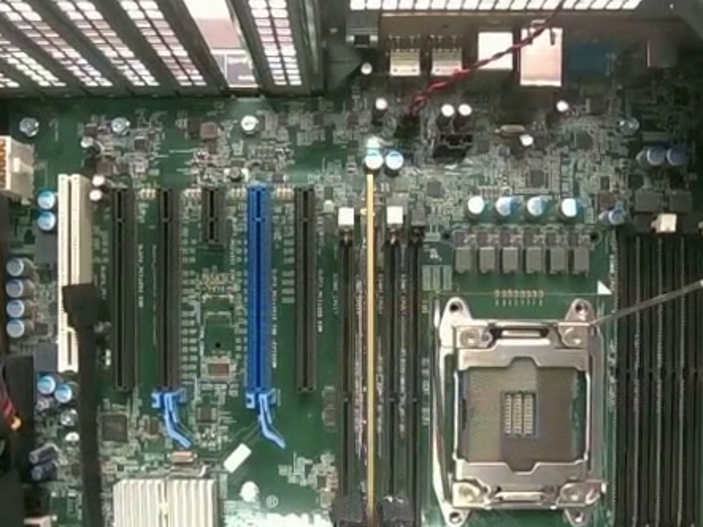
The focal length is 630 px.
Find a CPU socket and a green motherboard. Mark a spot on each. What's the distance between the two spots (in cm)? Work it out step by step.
CPU socket: at (519, 396), depth ~ 27.8 cm
Green motherboard: at (526, 208), depth ~ 27.4 cm
Difference across the image ~ 8.3 cm
Depth difference = 27.8 - 27.4 = 0.4 cm
Distance = sqrt(difference across the image**2 + depth difference**2) = sqrt(8.3**2 + 0.4**2) = 8.3 cm
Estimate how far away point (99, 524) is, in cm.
28.0
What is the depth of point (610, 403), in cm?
28.1
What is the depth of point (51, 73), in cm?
25.4
